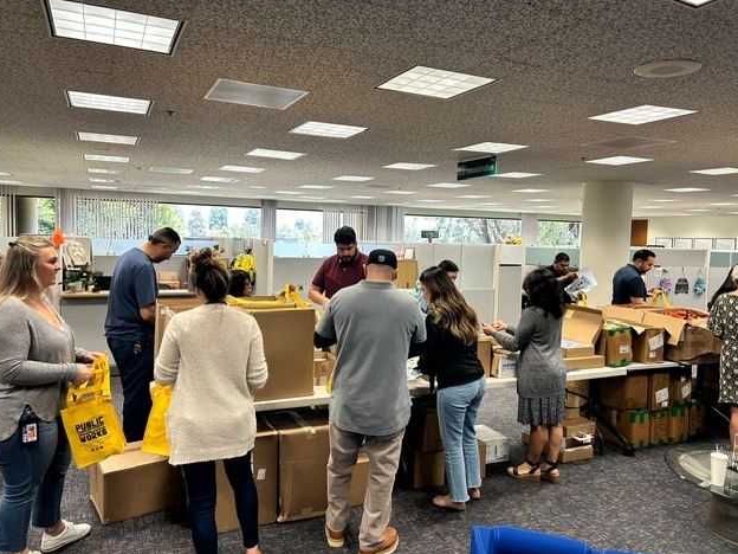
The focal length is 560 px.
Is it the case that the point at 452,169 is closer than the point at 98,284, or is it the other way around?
the point at 98,284

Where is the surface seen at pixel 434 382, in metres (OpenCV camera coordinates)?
(0.39, 0.63, 3.33)

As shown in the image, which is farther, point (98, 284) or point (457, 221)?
point (457, 221)

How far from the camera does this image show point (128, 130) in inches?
212

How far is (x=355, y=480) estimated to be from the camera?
9.98 feet

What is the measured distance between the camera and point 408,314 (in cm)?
250

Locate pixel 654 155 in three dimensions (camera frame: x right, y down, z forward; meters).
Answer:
(3.00, -1.27, 5.89)

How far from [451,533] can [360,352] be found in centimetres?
114

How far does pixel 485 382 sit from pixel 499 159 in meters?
4.07

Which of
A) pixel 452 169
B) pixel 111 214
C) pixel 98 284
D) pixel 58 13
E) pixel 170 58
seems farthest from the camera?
pixel 111 214

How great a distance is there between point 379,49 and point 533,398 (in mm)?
2163

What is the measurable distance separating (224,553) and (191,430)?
844 millimetres

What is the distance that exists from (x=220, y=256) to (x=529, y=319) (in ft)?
6.18

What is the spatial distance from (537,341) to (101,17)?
2800mm

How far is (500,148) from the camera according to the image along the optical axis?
19.4 feet

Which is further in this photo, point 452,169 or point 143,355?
point 452,169

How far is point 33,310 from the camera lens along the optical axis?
2107 mm

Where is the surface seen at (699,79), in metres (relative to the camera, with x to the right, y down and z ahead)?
(1.85, -1.10, 3.15)

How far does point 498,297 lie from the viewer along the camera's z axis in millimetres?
6943

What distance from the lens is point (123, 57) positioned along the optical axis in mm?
3080

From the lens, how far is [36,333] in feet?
6.82

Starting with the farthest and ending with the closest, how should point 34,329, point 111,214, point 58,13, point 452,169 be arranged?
point 111,214
point 452,169
point 58,13
point 34,329

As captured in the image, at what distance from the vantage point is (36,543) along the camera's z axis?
262 cm
